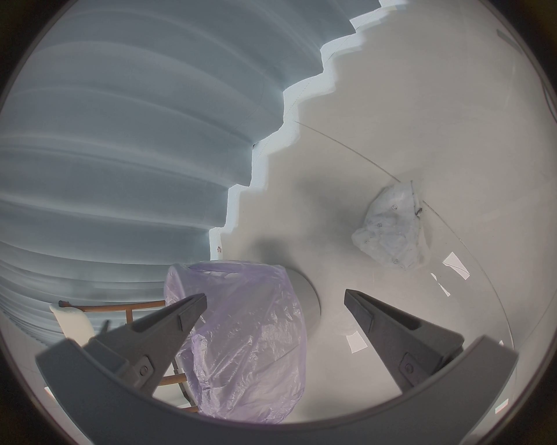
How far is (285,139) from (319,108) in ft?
0.403

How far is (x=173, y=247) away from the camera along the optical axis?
1.641 ft

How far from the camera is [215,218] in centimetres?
49.7

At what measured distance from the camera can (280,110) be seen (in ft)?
1.176

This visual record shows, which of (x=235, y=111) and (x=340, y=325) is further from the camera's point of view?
(x=235, y=111)

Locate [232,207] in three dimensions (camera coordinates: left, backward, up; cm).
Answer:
(16.9, -54.2, 5.7)

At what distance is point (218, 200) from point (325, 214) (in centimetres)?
36.6

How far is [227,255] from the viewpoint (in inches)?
21.32

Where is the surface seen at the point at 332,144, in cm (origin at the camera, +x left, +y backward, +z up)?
(-11.9, -29.6, 17.3)

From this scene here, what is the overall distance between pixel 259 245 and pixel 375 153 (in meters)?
0.350

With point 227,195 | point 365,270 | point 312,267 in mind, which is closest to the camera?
point 365,270

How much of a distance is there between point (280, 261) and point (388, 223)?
252 mm

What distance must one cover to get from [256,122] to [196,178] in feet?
0.832

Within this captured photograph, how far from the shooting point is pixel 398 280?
18.7 centimetres

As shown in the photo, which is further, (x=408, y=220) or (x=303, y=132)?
(x=303, y=132)

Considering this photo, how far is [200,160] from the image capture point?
32.8 centimetres

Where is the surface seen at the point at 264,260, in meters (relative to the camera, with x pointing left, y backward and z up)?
(0.036, -0.399, -0.100)

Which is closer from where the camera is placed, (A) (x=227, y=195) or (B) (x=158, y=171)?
(B) (x=158, y=171)

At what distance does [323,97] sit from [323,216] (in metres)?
0.312

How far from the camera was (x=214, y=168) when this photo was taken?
0.355 meters

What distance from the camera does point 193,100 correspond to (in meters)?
0.261

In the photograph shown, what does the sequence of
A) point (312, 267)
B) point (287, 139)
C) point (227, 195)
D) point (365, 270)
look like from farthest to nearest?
point (227, 195) > point (287, 139) > point (312, 267) > point (365, 270)

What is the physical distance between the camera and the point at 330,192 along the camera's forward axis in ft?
0.960
